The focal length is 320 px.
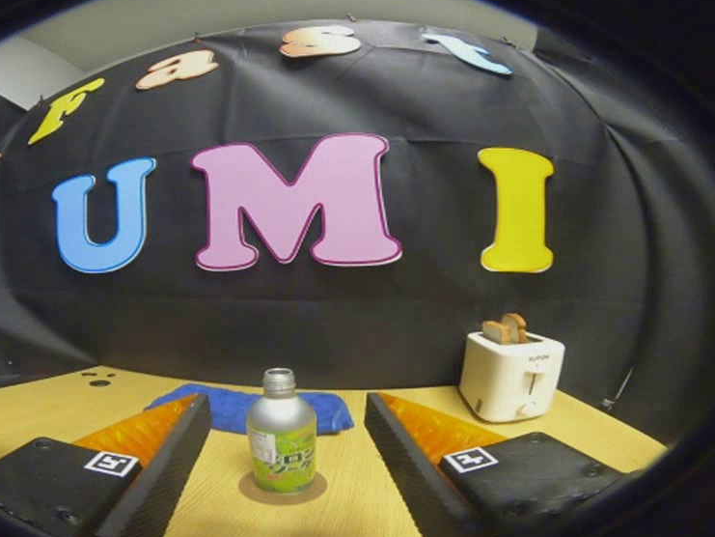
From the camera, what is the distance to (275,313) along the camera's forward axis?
55.9 cm

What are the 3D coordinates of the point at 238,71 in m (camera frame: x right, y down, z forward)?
(-0.227, -0.514, 0.510)

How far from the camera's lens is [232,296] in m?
0.548

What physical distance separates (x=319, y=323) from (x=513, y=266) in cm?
40.7

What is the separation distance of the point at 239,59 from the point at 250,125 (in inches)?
9.59

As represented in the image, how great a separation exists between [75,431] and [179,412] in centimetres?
46.1

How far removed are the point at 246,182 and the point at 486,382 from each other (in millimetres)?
582

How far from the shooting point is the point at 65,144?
16.70 inches

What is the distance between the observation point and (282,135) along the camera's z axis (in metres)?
0.519

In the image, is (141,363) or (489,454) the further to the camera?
(141,363)

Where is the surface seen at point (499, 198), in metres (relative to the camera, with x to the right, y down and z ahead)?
(0.283, -0.154, 0.533)

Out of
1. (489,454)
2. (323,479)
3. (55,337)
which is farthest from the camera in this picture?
(55,337)

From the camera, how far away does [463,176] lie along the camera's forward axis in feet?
1.751

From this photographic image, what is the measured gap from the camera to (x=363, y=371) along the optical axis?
1.945 ft

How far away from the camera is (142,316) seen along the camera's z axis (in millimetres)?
538

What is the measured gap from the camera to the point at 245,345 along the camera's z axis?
1.865 feet

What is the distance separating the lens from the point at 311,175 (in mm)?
521

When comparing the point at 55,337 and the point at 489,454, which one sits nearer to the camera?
the point at 489,454

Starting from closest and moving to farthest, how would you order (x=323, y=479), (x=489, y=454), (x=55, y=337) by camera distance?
(x=489, y=454), (x=323, y=479), (x=55, y=337)

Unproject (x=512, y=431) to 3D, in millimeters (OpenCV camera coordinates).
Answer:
(273, 280, 377)

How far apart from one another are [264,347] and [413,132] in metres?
0.566

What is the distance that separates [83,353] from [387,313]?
0.741 metres

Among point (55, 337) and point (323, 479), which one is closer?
point (323, 479)
